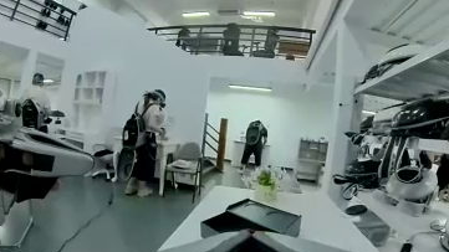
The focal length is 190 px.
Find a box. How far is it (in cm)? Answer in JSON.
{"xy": [253, 220], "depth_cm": 60.7}
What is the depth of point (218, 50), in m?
4.645
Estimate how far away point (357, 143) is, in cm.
133.8
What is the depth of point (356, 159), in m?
1.585
